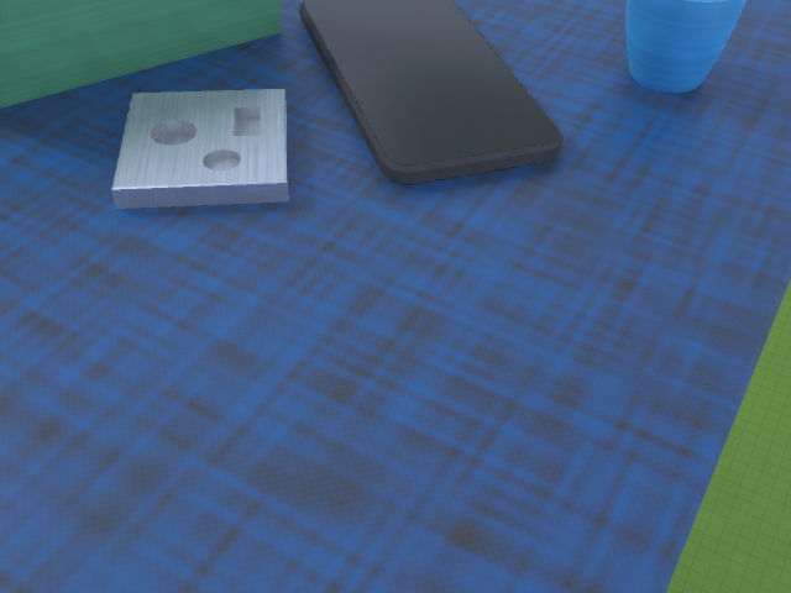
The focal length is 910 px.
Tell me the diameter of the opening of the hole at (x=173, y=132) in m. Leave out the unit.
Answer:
0.017
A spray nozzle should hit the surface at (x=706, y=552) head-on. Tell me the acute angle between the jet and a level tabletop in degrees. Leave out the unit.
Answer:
90
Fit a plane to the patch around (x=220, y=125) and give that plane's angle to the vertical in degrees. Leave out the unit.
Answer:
90
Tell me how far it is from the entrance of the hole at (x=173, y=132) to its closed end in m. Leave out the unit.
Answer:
0.005
